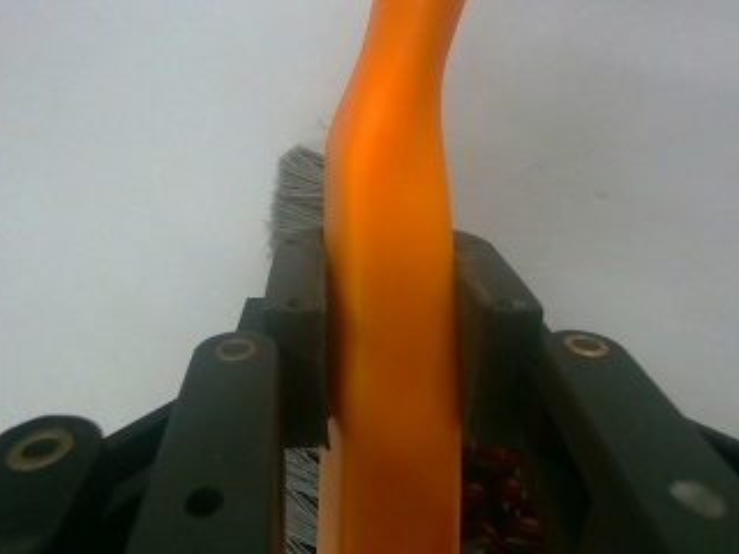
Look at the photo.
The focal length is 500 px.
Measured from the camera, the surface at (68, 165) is 18 centimeters away.
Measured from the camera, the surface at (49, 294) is 18 centimeters away.
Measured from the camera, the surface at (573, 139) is 13 centimeters away.
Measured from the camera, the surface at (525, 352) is 8 centimeters away.
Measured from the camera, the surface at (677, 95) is 13 centimeters away.
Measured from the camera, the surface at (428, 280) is 9 centimeters away.
